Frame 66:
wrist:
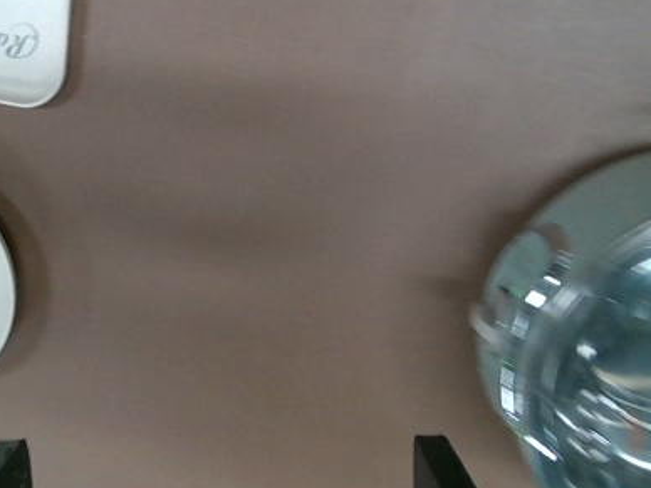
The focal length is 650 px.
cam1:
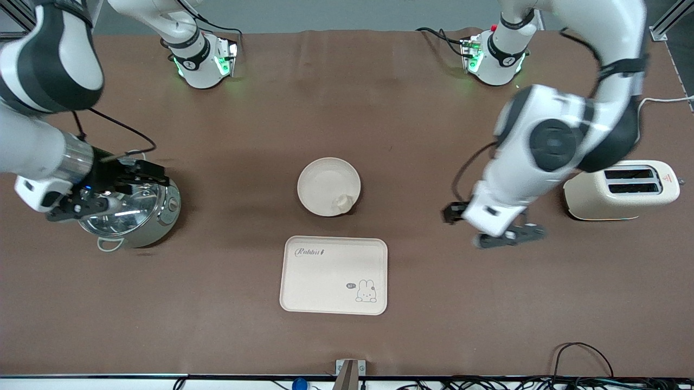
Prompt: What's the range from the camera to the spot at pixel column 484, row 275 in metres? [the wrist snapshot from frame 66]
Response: about 0.479m

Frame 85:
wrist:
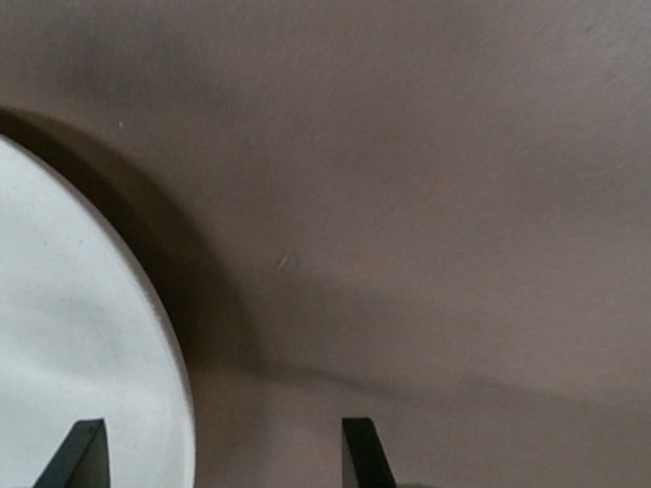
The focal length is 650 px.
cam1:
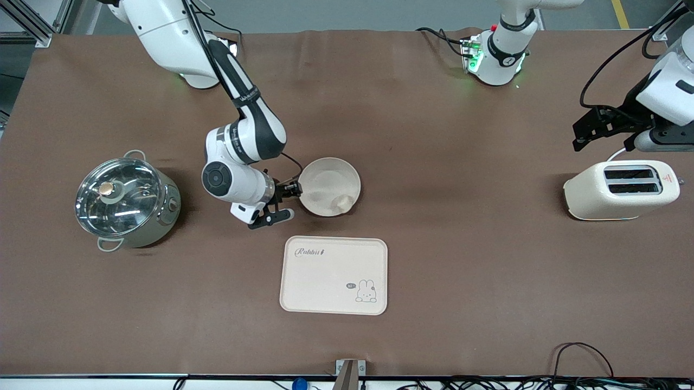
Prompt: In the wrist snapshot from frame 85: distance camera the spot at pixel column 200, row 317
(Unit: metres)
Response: about 0.206m

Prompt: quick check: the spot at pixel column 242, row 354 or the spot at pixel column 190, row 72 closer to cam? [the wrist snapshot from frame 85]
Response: the spot at pixel column 190, row 72

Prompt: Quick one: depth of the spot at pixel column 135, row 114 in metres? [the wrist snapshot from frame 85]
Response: about 0.188m

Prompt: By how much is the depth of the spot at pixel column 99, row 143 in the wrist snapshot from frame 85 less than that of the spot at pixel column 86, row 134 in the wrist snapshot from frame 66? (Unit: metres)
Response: 0.295m

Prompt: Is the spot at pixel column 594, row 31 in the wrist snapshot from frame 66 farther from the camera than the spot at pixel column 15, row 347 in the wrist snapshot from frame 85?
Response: yes

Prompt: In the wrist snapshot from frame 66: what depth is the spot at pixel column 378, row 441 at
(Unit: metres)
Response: about 0.527m

